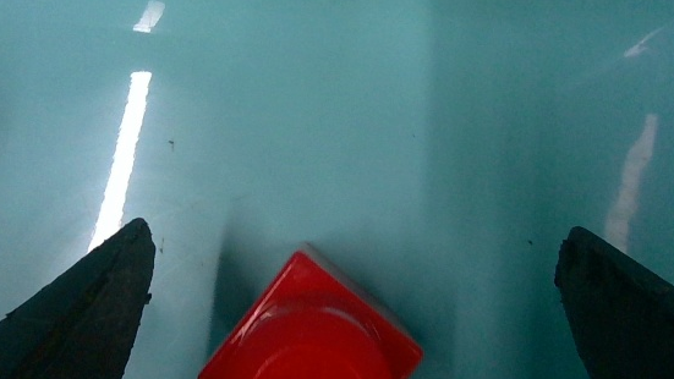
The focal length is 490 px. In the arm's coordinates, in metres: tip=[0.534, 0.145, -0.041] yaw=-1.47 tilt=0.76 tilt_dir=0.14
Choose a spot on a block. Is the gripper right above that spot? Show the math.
Block: at (312, 352)
Spot straight below the gripper: (345, 240)
Offset right in the image ≈ -0.007 m
Offset up in the image ≈ -0.016 m
Image right, in the arm's axes = (cos(yaw), sin(yaw)) = (cos(-1.47), sin(-1.47)) = (0.101, -0.995)
Image up, in the arm's axes = (-sin(yaw), cos(yaw)) = (0.995, 0.101)
Move = offset right × image right + offset up × image up = -0.007 × (0.101, -0.995) + (-0.016) × (0.995, 0.101) = (-0.017, 0.005) m
Goal = tip + move = (0.534, 0.145) + (-0.017, 0.005) = (0.517, 0.150) m
Length of the move = √((-0.017)² + 0.005²) = 0.018 m
Lined up (within 0.02 m)? 0.018 < 0.02, so yes
